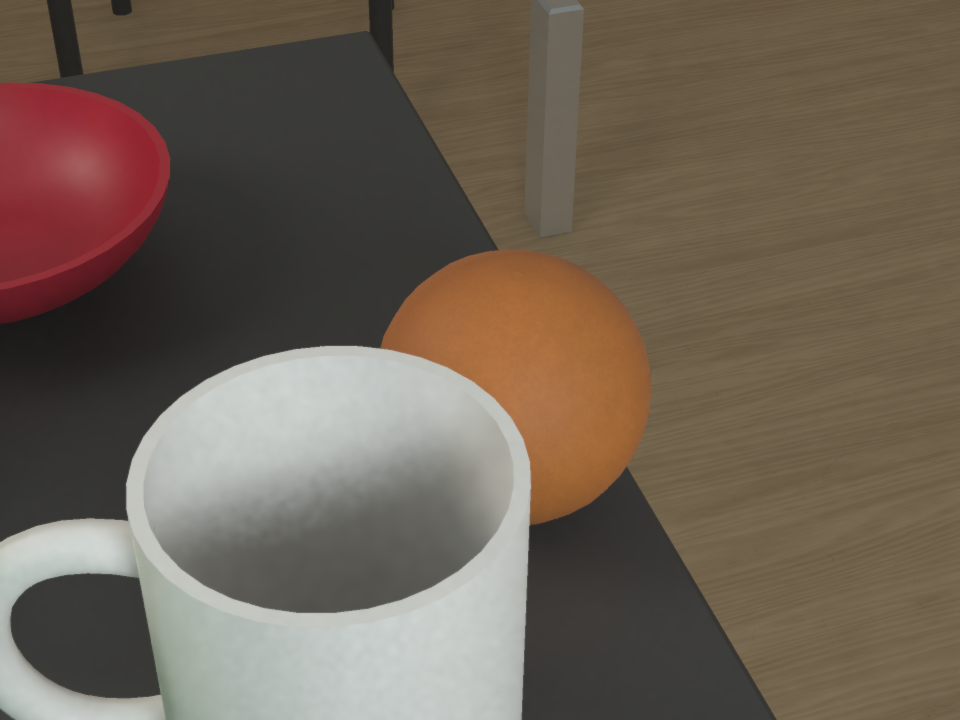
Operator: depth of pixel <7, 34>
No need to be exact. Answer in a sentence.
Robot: The range from the camera to pixel <7, 34> is 90 inches.
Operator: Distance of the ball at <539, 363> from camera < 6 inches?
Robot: No
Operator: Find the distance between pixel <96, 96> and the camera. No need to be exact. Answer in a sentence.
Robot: The distance between the lens and pixel <96, 96> is 20 inches.
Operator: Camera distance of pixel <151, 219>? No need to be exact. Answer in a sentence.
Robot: The distance from the camera to pixel <151, 219> comes out to 18 inches.
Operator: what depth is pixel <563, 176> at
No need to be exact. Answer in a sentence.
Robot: The distance from the camera to pixel <563, 176> is 73 inches.
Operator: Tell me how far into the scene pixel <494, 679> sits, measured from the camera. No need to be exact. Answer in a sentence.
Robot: The distance from the camera to pixel <494, 679> is 12 inches.
